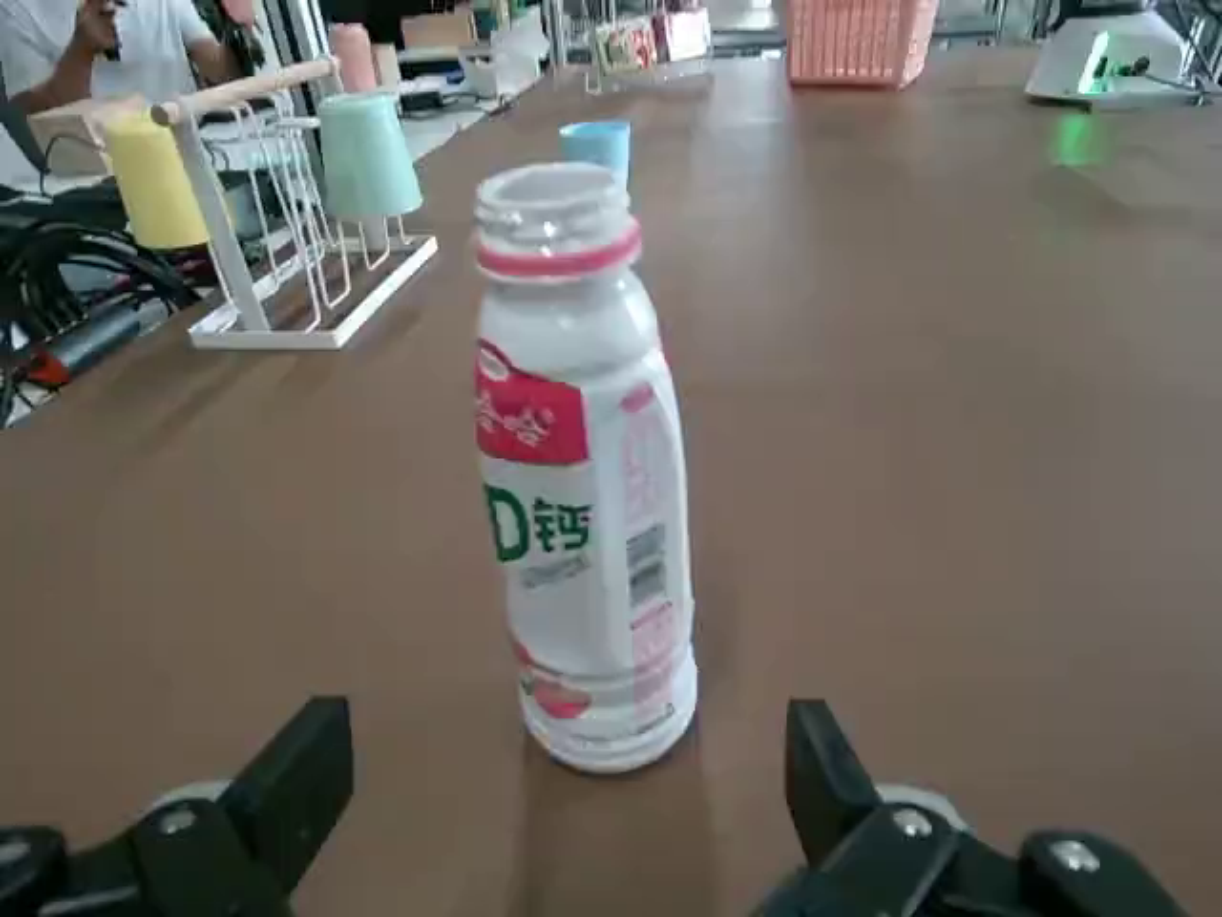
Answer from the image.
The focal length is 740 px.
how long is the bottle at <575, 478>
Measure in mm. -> ~196 mm
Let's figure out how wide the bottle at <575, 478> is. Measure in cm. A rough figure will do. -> ~6 cm
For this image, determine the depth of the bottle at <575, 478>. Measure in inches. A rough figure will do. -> ~8 in
